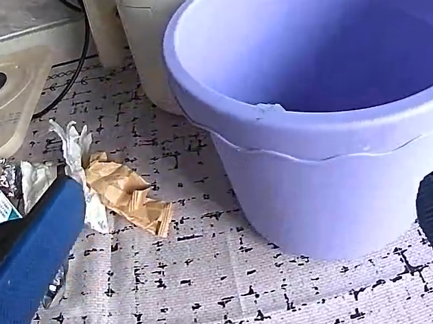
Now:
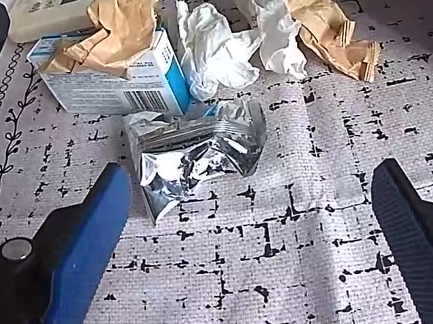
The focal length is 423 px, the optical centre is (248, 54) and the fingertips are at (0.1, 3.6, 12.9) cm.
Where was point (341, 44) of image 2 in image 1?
[133, 207]
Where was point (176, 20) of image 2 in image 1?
[19, 178]
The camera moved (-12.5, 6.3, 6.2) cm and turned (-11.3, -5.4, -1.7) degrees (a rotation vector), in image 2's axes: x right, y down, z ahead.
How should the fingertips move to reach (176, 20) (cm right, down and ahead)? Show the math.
In image 1: (19, 178)
Lens distortion: too large to triangulate
Depth by eye ≈ 31.4 cm
Right of the camera = (x - centre x) * depth / focal length = (176 - 248) * 31.4 / 423 = -5.3 cm
Down from the camera = (y - centre y) * depth / focal length = (20 - 54) * 31.4 / 423 = -2.5 cm
From the fingertips = (right, down, depth) - fingertips = (-5.3, -2.5, 31.4) - (0.1, 3.6, 12.9) = (-5.4, -6.1, 18.5) cm
Between the fingers? no
